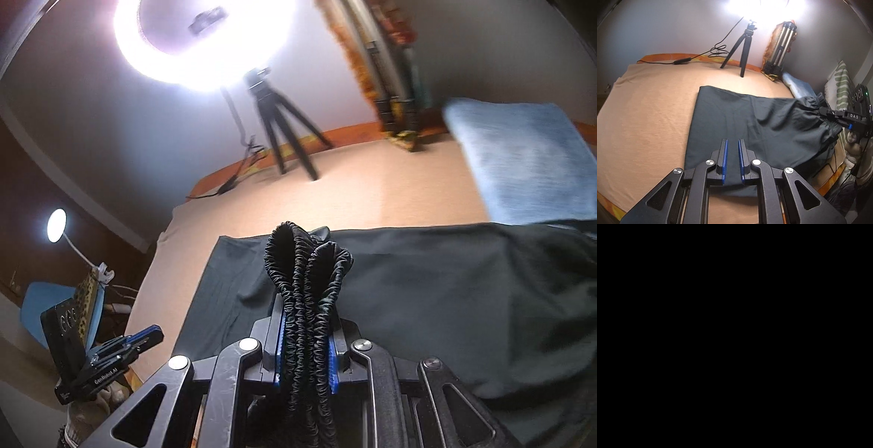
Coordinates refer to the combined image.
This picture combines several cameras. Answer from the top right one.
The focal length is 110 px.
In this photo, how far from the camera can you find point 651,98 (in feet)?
0.587

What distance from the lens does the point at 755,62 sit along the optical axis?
16.71 inches

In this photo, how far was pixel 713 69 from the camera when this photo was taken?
1.028ft

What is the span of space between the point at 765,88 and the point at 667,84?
0.304 m

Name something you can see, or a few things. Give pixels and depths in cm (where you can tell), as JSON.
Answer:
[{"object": "bed", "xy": [649, 112], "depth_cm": 16.0}, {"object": "tripod", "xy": [747, 45], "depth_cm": 27.4}, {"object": "dark pants", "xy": [735, 120]}]

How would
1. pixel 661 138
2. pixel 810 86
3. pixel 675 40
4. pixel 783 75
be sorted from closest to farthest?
1. pixel 661 138
2. pixel 675 40
3. pixel 783 75
4. pixel 810 86

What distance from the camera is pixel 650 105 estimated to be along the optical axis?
16.9 centimetres

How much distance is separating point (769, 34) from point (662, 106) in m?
0.434

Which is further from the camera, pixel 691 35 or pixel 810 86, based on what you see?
pixel 810 86

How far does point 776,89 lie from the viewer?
376 mm

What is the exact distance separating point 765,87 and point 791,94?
0.138 meters

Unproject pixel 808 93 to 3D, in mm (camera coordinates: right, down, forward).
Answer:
(345, -99, 401)

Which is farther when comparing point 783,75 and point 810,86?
point 810,86

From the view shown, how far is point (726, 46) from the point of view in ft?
1.171

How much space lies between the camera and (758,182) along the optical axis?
0.197 feet

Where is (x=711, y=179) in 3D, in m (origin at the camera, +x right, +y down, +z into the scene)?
(-0.016, 0.045, 0.063)

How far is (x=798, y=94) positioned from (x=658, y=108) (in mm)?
448

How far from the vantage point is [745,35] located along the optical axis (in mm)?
250
